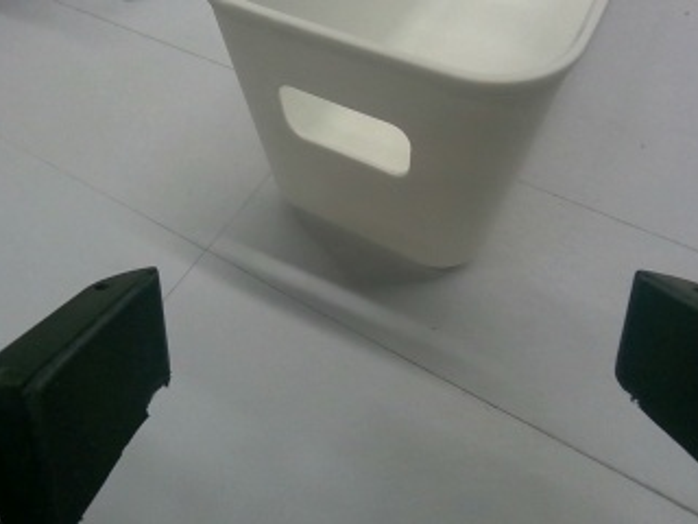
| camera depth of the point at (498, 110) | 10.0 centimeters |
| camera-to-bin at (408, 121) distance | 11.3 centimeters |
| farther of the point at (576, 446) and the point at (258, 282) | The point at (258, 282) |
